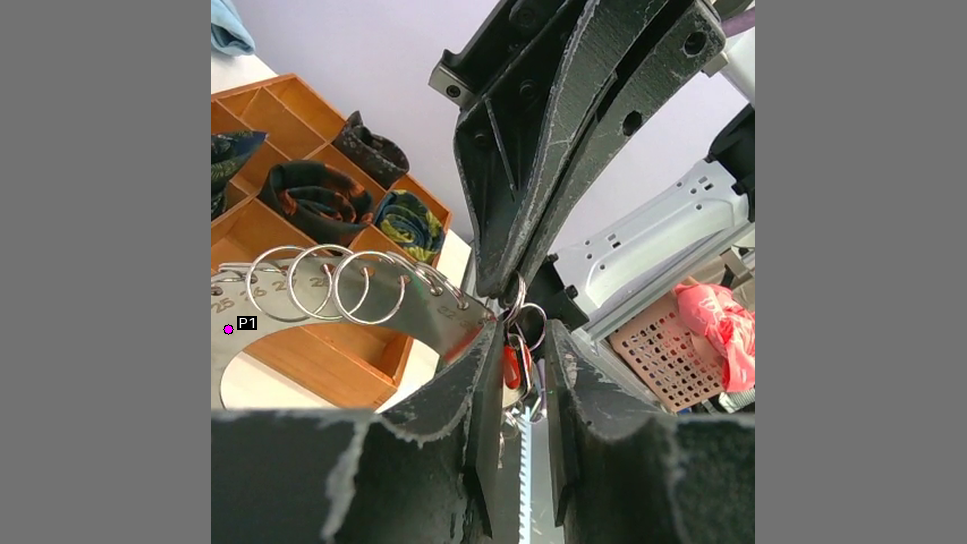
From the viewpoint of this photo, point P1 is 5.7 in away.
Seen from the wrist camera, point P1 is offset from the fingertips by 3.8 in to the left.
